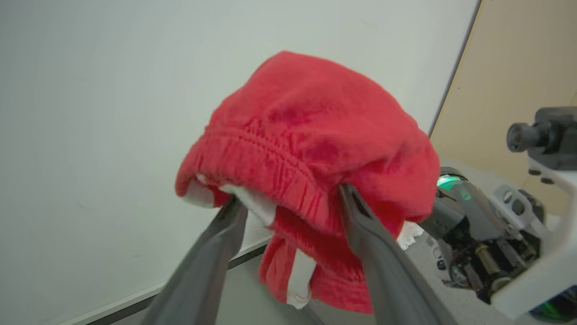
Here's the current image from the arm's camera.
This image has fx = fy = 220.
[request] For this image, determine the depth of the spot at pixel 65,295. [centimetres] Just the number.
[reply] 46.0
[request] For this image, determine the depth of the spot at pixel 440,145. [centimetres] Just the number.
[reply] 139.1
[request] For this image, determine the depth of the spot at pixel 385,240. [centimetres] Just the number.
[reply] 7.3
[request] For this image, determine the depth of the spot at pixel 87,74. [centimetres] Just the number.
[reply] 35.7
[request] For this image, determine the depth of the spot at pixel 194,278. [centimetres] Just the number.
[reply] 6.3
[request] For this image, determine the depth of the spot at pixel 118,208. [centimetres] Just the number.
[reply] 46.9
